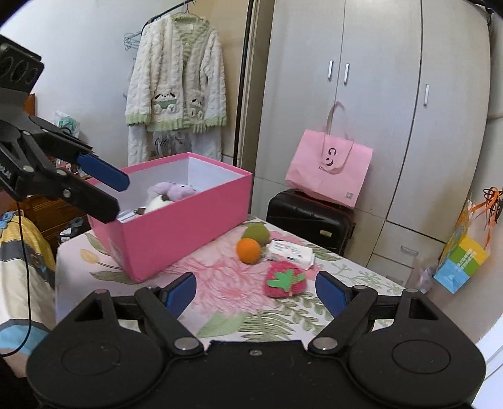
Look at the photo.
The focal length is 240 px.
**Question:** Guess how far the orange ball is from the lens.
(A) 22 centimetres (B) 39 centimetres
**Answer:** (B) 39 centimetres

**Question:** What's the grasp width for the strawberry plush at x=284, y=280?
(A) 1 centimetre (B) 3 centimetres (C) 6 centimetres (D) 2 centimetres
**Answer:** (C) 6 centimetres

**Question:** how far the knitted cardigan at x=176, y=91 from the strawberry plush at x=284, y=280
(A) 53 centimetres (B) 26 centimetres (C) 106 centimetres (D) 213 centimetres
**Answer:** (C) 106 centimetres

